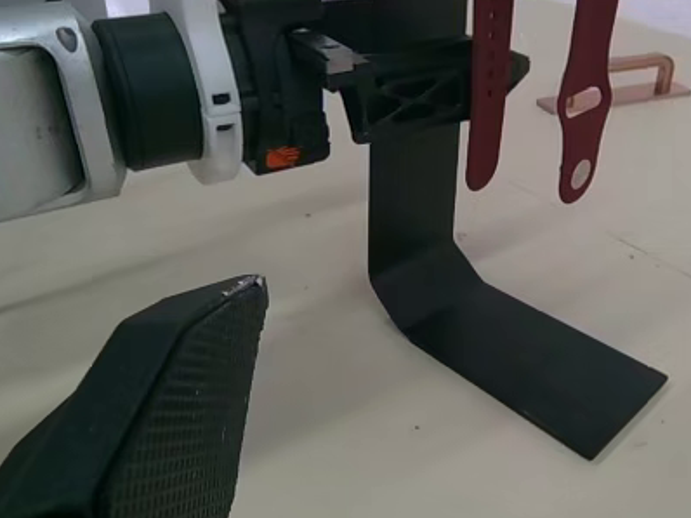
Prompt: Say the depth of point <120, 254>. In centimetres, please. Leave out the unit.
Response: 35.3

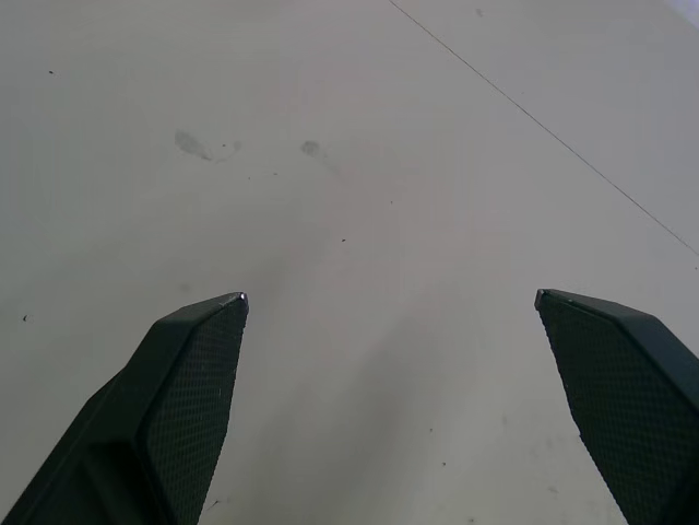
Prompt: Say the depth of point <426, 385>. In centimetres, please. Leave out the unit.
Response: 15.3

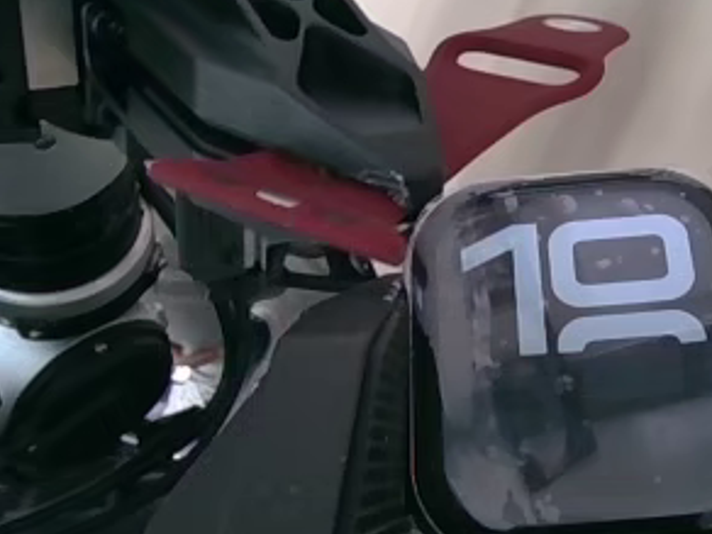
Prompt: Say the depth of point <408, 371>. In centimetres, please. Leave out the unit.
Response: 9.2

